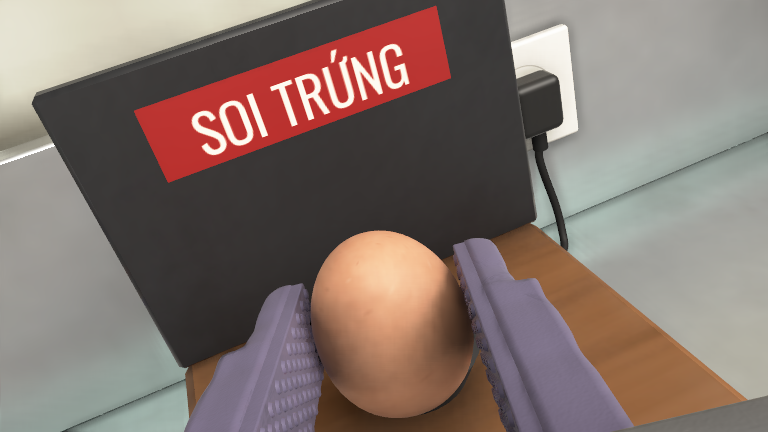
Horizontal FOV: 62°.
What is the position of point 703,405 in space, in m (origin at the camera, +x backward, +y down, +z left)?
(-0.205, 0.060, -0.101)

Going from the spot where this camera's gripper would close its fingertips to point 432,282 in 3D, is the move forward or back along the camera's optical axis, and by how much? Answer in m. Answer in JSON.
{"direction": "back", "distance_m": 0.026}

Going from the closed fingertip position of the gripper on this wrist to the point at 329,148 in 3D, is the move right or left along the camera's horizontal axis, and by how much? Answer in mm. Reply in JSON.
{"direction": "left", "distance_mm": 23}

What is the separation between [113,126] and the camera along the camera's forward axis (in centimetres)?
23.1

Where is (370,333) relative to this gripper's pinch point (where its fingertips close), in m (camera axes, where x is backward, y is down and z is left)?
(0.031, 0.004, 0.004)

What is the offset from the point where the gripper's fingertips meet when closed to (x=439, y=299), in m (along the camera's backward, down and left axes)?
(0.026, -0.004, -0.012)

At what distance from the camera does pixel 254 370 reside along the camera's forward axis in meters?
0.13

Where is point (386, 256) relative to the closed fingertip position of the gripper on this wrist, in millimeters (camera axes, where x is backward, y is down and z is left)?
(29, -15, 1)

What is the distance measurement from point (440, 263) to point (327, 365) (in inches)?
1.55

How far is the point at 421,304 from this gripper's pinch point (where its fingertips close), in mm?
31

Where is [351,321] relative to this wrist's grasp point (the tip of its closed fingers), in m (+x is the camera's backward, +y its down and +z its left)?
(0.030, 0.001, 0.009)

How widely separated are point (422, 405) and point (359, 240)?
0.05 metres

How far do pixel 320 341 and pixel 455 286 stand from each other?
37 mm

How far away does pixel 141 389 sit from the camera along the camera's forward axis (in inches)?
18.64

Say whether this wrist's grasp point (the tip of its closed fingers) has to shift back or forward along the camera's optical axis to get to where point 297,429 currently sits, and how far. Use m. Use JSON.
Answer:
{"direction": "back", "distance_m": 0.046}

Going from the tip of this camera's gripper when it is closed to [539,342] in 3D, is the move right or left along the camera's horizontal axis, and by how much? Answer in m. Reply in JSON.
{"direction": "right", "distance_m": 0.026}

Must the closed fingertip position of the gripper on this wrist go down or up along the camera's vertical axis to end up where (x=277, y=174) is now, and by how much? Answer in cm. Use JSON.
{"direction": "up", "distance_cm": 4.1}

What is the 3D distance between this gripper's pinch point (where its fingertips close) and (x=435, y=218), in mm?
113

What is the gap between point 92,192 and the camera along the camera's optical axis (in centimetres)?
23.9

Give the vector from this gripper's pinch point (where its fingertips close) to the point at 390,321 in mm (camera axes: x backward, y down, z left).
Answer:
(32, 1, 0)
